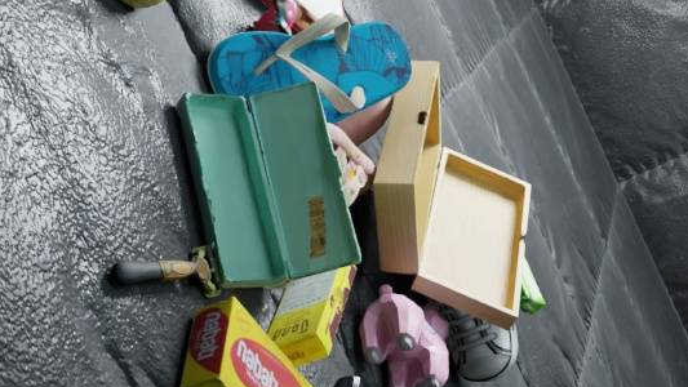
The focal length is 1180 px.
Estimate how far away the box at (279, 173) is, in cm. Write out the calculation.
Edges: (236, 96), (279, 286)
True size across the line of sight ≈ 17.4 cm
Size in the image = √((279 - 236)² + (286 - 96)²) = 195 px
Depth = focal length × true size / size in the image = 1180 × 17.4 / 195 = 105.3 cm
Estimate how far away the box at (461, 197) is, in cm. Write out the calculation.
Edges: (439, 63), (413, 291)
True size across the line of sight ≈ 26.3 cm
Size in the image = √((439 - 413)² + (291 - 63)²) = 229 px
Depth = focal length × true size / size in the image = 1180 × 26.3 / 229 = 135.5 cm
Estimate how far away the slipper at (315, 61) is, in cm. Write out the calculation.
Edges: (210, 84), (411, 66)
True size across the line of sight ≈ 21.1 cm
Size in the image = √((411 - 210)² + (84 - 66)²) = 202 px
Depth = focal length × true size / size in the image = 1180 × 21.1 / 202 = 123.3 cm
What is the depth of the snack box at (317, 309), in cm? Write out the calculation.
Edges: (329, 271), (298, 365)
True size across the line of sight ≈ 9.0 cm
Size in the image = √((329 - 298)² + (365 - 271)²) = 99 px
Depth = focal length × true size / size in the image = 1180 × 9.0 / 99 = 107.3 cm
